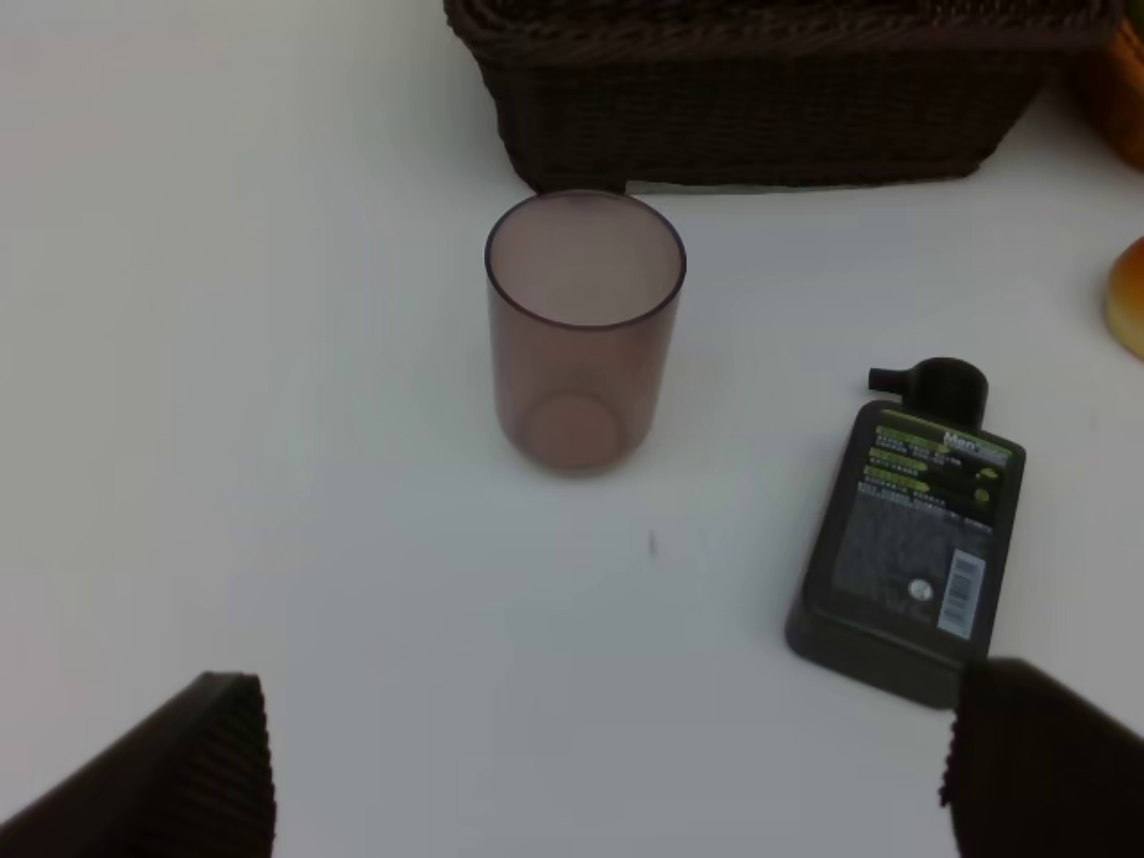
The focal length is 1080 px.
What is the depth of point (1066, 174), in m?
0.553
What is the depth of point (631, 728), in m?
0.380
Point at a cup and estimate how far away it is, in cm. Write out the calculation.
Pixel: (585, 267)
Edges: (586, 192), (586, 471)
Size in the image = 471 - 192 = 279 px
Physical size ~ 10.8 cm
Distance from the camera = focal length * physical size / size in the image = 1080 * 10.8 / 279 = 41.8 cm
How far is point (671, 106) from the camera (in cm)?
47.7
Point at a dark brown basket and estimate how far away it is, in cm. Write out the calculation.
Pixel: (617, 93)
Edges: (494, 95), (1034, 95)
Size in the image = 1034 - 494 = 540 px
Physical size ~ 24.3 cm
Distance from the camera = focal length * physical size / size in the image = 1080 * 24.3 / 540 = 48.6 cm
